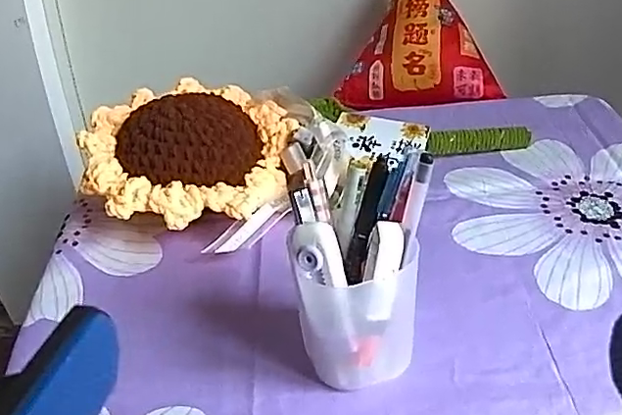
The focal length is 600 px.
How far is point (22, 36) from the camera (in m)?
0.697
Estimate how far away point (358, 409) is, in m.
0.341
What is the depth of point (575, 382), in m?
0.351
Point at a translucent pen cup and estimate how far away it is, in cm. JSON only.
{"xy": [359, 326], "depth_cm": 32.5}
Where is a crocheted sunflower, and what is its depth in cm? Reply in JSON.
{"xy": [191, 149], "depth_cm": 48.4}
